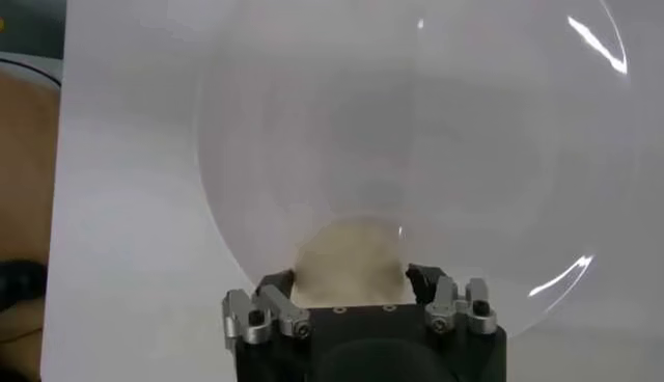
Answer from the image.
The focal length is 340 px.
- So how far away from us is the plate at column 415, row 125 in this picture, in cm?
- Close to 25.3 centimetres.
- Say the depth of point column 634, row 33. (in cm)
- Roughly 26.3 centimetres.
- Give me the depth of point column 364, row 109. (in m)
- 0.251 metres from the camera.
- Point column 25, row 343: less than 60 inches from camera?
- Yes.
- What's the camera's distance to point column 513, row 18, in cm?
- Its depth is about 24.8 centimetres.
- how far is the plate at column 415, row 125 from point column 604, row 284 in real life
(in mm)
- Straight line: 200 millimetres.
